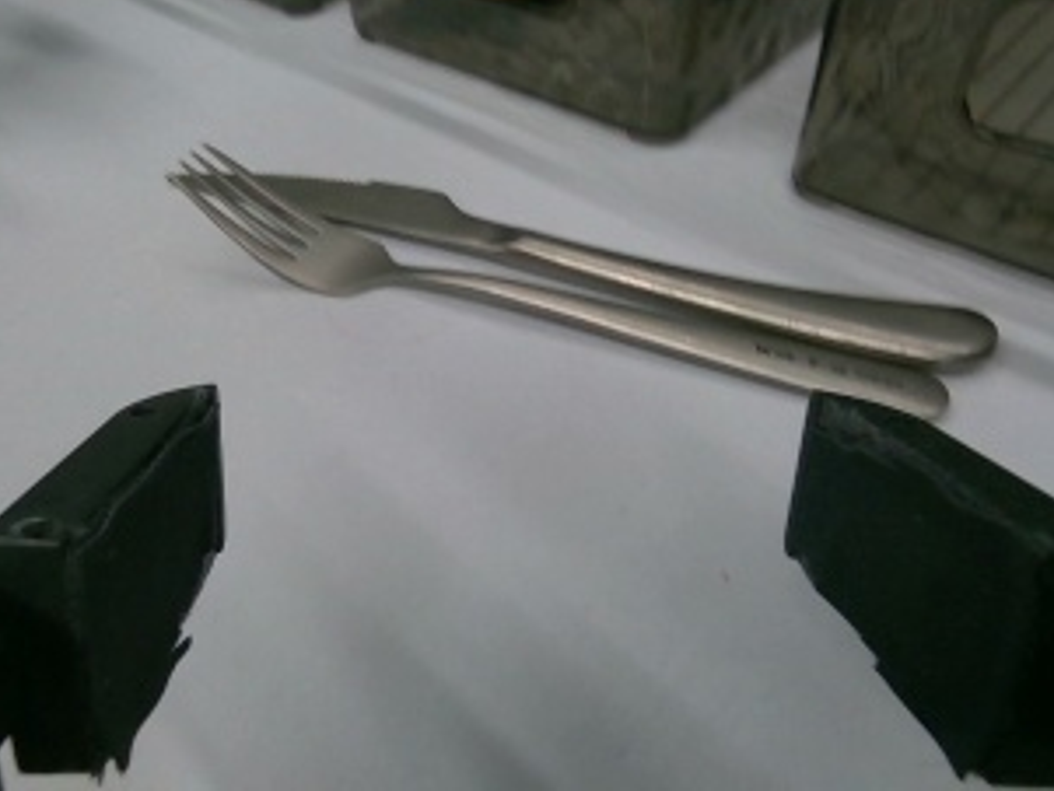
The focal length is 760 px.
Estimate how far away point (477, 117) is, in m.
0.251
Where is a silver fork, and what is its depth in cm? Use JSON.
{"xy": [323, 257], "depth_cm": 20.9}
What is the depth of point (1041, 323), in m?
0.163
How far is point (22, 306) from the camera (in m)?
0.219
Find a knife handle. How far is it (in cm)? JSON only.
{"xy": [922, 334], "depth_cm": 16.1}
